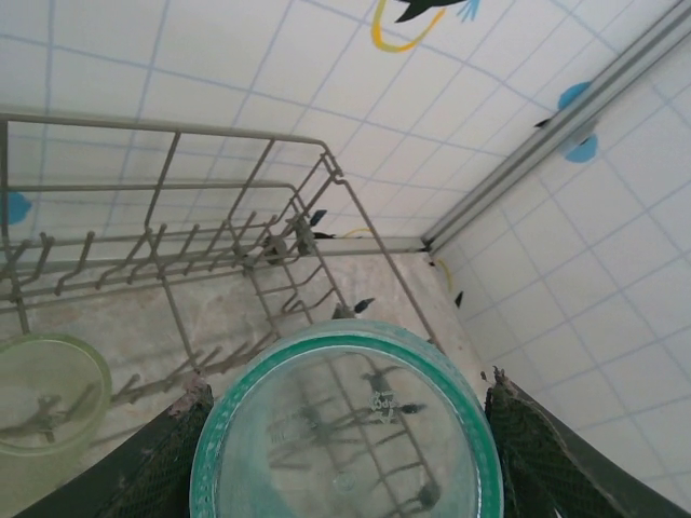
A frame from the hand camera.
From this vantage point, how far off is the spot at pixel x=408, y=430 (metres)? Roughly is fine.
about 0.11 metres
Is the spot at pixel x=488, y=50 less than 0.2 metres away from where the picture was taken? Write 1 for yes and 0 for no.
0
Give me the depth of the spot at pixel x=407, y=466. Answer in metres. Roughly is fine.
about 0.11 metres
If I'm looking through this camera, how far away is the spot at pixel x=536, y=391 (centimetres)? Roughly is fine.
about 65 centimetres
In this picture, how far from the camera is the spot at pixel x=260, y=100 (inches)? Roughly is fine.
about 15 inches
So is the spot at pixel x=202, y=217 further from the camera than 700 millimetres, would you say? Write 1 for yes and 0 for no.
0
